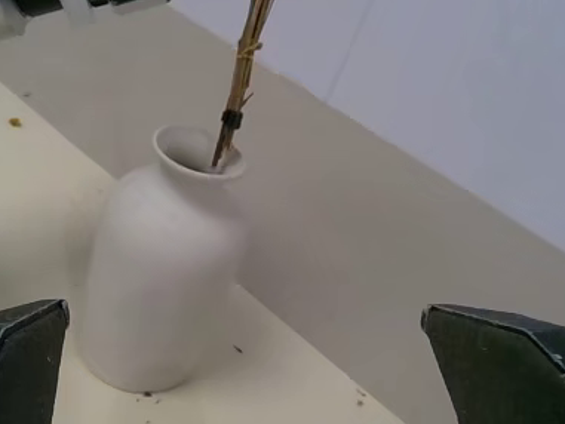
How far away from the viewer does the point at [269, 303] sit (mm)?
448 millimeters
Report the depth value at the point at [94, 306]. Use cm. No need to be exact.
30 centimeters
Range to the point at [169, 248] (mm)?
276 millimeters
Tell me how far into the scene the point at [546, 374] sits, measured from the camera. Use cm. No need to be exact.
8 centimeters
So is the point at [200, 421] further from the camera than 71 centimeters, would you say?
No
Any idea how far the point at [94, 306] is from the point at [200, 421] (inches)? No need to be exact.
4 inches
